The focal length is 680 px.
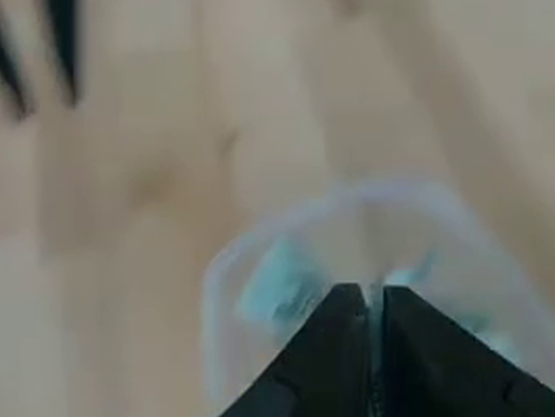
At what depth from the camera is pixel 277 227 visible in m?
0.281

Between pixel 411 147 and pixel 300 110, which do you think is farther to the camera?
pixel 300 110

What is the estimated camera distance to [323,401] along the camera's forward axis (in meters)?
0.068

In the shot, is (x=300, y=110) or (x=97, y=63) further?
(x=97, y=63)

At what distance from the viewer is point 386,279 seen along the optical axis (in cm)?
25.7

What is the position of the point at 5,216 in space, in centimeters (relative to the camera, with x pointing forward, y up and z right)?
(31.8, -0.4, -12.5)

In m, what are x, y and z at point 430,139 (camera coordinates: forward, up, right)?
(0.286, 0.030, 0.066)

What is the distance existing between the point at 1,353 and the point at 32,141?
0.361ft

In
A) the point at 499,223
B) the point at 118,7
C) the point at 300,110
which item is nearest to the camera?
the point at 499,223

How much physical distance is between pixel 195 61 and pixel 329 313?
0.270m

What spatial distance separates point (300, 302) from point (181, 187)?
0.328 feet

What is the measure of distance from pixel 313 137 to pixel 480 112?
0.074 meters

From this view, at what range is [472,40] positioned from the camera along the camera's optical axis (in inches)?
12.23

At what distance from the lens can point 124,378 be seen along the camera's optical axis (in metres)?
0.261

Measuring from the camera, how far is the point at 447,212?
0.871 feet

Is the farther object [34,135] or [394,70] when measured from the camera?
[34,135]

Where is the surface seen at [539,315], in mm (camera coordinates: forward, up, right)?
(235, -38, 93)

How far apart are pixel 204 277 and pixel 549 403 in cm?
21.8

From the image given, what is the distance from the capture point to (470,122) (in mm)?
286

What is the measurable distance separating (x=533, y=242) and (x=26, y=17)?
306 mm

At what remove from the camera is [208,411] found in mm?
246

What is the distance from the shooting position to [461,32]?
314 mm

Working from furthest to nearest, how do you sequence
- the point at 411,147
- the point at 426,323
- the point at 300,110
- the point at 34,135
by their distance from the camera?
the point at 34,135, the point at 300,110, the point at 411,147, the point at 426,323
